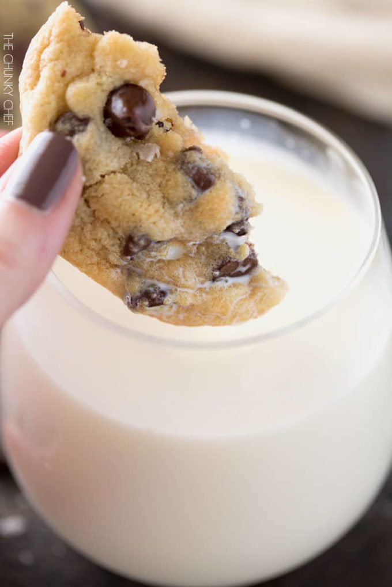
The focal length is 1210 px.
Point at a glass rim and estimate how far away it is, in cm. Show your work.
Pixel: (311, 129)
Edge pixels: (160, 343), (320, 125)
Apparent size = sqrt((320 - 160)**2 + (343 - 125)**2) = 270 px
Real size ~ 5.9 cm
Distance = focal length * real size / apparent size = 1210 * 5.9 / 270 = 26.4 cm
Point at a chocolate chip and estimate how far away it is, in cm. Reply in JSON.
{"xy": [129, 111], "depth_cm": 20.2}
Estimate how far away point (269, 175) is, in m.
0.286
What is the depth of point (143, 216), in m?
0.208
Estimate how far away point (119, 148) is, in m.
0.209
